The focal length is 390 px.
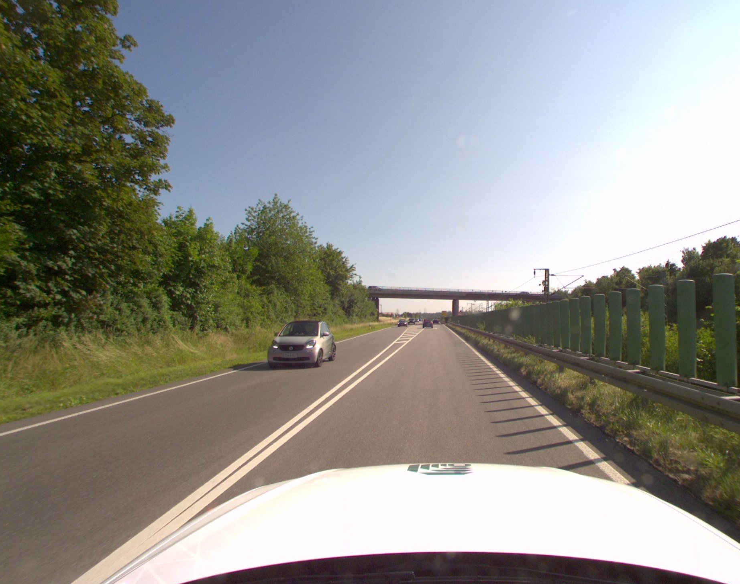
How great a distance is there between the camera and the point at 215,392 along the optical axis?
9.09m

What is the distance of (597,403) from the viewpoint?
5.85 metres

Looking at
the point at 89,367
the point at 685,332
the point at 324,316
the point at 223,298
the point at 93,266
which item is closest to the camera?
the point at 685,332

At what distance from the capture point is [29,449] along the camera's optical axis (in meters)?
5.52

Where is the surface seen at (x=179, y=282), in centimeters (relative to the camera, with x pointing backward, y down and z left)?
(-1827, -32, 784)

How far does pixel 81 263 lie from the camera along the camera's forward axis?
1290cm

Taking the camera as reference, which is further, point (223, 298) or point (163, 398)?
point (223, 298)

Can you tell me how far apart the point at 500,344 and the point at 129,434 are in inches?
636

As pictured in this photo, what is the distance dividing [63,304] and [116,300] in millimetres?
1357

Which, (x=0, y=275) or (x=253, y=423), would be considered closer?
(x=253, y=423)

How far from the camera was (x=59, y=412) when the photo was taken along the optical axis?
790 cm

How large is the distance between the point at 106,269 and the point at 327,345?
732 centimetres

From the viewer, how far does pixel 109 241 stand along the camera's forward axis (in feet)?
42.9

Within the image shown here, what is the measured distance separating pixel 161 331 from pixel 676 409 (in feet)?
56.0

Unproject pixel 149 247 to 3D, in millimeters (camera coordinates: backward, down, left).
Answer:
(-14074, -1370, 6904)

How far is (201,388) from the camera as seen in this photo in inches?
382

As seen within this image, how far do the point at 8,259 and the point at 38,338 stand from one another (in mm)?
2282

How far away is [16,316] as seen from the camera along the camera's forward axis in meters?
12.3

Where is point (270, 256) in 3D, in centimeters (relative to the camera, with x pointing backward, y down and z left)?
(-2924, -238, 664)

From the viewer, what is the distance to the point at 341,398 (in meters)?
7.80

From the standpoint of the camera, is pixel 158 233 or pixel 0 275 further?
pixel 158 233

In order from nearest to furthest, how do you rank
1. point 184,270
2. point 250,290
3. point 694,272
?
point 184,270 < point 250,290 < point 694,272

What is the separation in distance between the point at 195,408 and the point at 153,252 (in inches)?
421
